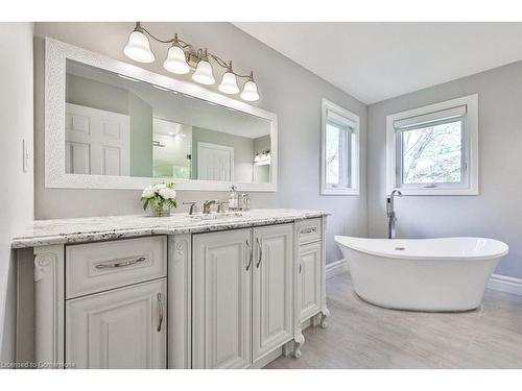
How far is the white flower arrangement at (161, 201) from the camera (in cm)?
139.8
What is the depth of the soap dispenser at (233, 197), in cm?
178.4
